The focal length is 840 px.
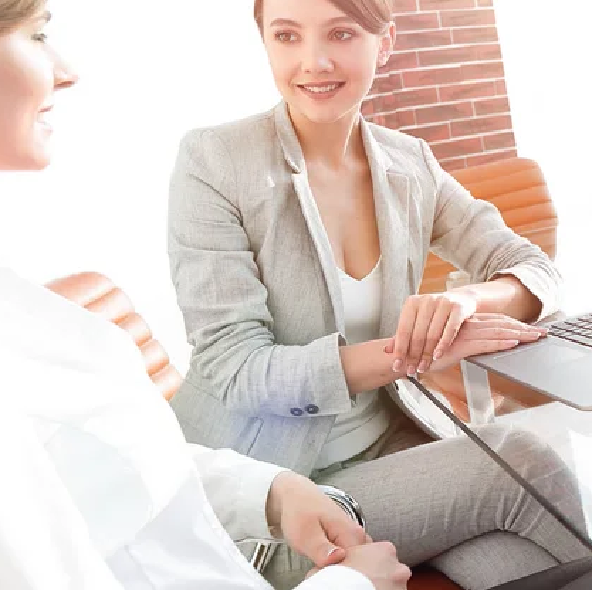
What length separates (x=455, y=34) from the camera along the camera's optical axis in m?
3.88

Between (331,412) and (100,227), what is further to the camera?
(100,227)

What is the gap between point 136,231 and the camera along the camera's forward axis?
4.23 meters

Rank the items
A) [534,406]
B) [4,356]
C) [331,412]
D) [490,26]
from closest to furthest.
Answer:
[4,356] → [534,406] → [331,412] → [490,26]

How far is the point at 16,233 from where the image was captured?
3.95 m

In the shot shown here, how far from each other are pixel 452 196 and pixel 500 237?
133 mm

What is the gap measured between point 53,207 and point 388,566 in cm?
353

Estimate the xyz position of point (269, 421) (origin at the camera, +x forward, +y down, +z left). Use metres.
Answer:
(1.37, 0.21, 0.04)

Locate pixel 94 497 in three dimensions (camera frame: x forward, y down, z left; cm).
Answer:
(68, 16, 16)

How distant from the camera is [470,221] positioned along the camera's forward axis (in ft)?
5.47

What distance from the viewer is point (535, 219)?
2712 mm

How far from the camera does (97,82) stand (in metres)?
4.08

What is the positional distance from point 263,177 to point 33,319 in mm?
818

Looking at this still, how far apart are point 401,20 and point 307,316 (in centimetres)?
268

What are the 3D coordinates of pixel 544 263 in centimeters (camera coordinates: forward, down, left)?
(154, -6, -45)

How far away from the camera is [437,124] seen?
387 centimetres

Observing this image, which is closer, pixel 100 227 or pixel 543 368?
pixel 543 368

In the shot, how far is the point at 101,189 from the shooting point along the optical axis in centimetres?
413

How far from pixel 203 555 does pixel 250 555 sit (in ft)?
0.71

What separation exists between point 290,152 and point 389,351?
45 cm

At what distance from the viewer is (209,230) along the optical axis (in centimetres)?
144

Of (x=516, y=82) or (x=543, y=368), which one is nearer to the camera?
(x=543, y=368)

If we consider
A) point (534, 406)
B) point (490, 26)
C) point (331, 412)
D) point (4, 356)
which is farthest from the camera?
point (490, 26)
